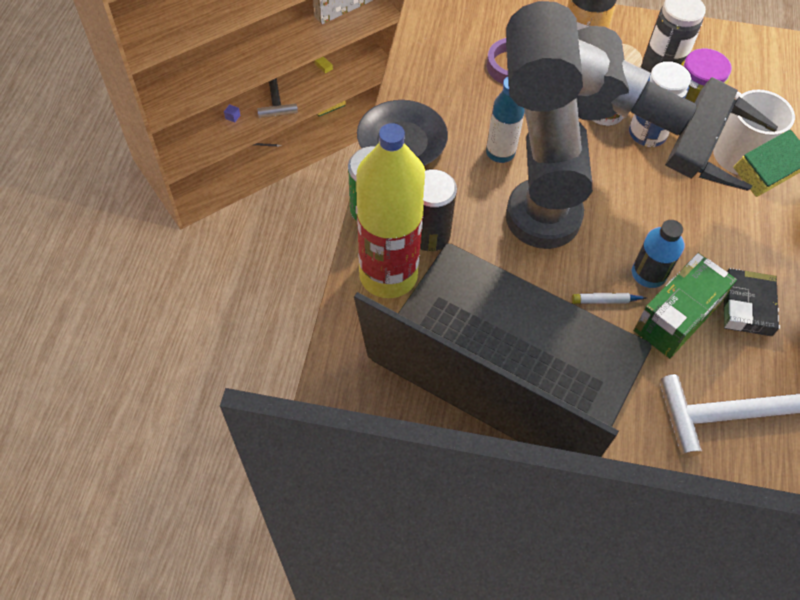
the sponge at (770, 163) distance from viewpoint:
1.18 meters
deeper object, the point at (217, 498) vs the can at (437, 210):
the point at (217, 498)
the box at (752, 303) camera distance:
1.24 meters
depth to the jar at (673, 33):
1.39 meters
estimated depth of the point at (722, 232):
1.33 meters
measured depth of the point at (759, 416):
1.16 meters
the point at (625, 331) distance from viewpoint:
1.23 meters
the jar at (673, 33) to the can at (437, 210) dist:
0.53 meters
